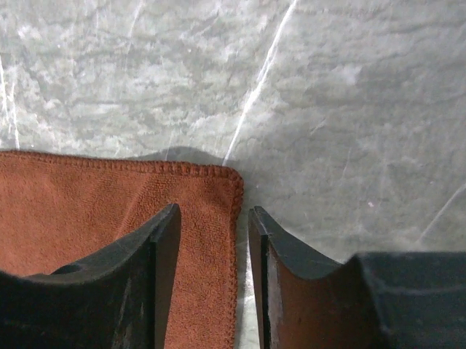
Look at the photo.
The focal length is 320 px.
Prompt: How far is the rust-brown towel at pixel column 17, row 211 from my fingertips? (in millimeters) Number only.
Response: 161

